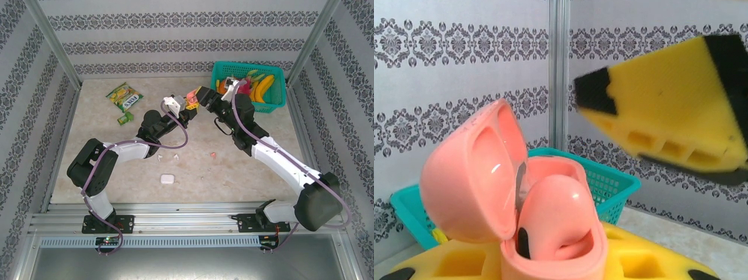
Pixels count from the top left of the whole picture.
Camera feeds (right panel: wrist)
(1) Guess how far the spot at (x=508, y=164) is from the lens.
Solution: 7.2 centimetres
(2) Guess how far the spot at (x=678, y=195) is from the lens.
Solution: 65.8 centimetres
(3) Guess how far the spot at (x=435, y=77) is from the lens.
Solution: 48.7 centimetres
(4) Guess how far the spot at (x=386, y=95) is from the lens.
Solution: 42.6 centimetres
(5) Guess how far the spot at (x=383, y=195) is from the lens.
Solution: 45.1 centimetres
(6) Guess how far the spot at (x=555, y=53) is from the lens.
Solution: 71.8 centimetres
